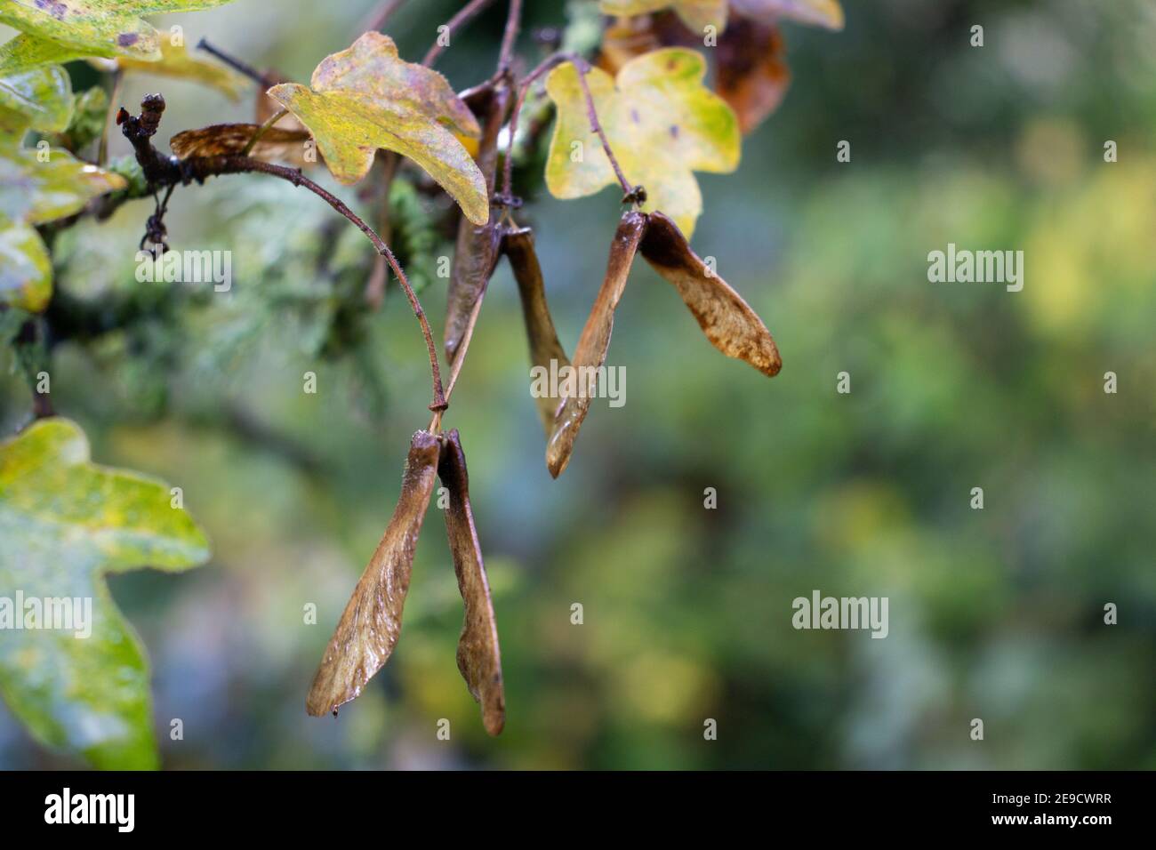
> the maple seed located at (473, 591) vs the spot at pixel (278, 303), which is further away
Use a full sentence.
Looking at the maple seed located at (473, 591) and the spot at pixel (278, 303), the one further back is the spot at pixel (278, 303).
> The maple leaf located at (389, 118) is how far from the camera? Give it in cm. Roughly is fine. Use a full sentence.
From the lens, the maple leaf located at (389, 118) is about 13 centimetres away.
> Depth reading at the thin twig located at (242, 165)? Give it in cm. Roughly is fine. Use a full sentence.
From the viewpoint of this photo, the thin twig located at (242, 165) is 14 centimetres away.
> Find the distance between the spot at pixel (268, 211) and the camera. Give it in cm. Roughly is fine. Use a full sentence.
Measured from the camera, the spot at pixel (268, 211) is 20 centimetres away.
> How far from the camera would you say the spot at pixel (367, 79) is? Give it in cm. Roughly is fine. Use a full sentence.
The z-distance from the camera to the spot at pixel (367, 79) is 13 centimetres.
> Checking: how far is the spot at pixel (132, 0) from my camera right now? Give it in cm. Roughly is fine. Use a full sentence.
The spot at pixel (132, 0) appears at a camera distance of 13 centimetres.
